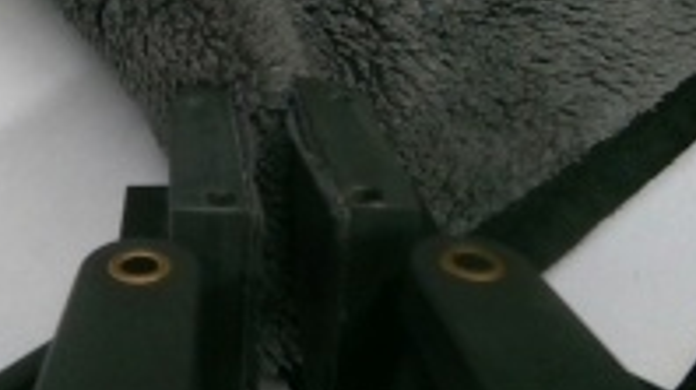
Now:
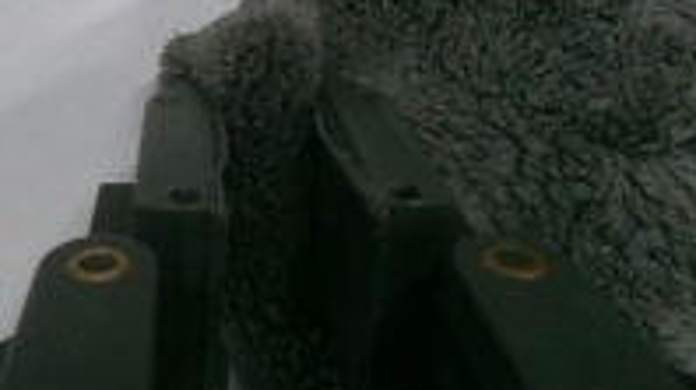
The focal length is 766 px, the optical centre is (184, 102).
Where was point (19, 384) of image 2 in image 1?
on the gripper
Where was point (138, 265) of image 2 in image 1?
on the gripper
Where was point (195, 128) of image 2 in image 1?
on the gripper
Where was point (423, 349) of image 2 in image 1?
on the gripper
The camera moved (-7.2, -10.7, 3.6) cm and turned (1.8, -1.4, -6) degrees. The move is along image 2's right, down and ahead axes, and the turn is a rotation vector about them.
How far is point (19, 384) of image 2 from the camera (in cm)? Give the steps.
In image 1: it moves with the camera, so can't triangulate
Depth by eye ≈ 5.5 cm
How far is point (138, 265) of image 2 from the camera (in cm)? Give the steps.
In image 1: it moves with the camera, so can't triangulate
Depth by eye ≈ 6.8 cm
